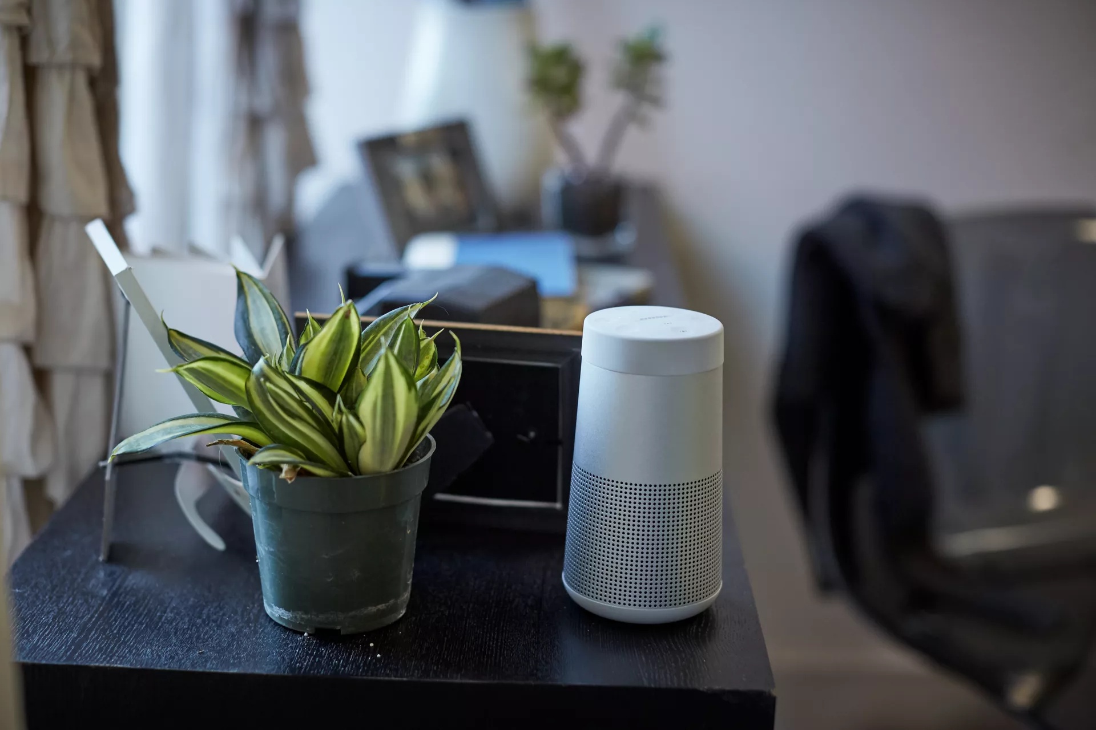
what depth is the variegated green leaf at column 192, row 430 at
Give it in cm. Approx. 88.8 centimetres
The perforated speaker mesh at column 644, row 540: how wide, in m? Approx. 0.091 metres
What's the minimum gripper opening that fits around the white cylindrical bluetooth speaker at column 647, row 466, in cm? Approx. 8.6 centimetres
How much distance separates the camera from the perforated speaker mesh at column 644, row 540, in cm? Approx. 92.6 centimetres
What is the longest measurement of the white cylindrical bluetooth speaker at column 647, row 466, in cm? Approx. 18.5 centimetres
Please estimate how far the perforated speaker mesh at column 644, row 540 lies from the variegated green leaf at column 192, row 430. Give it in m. Approx. 0.268 metres
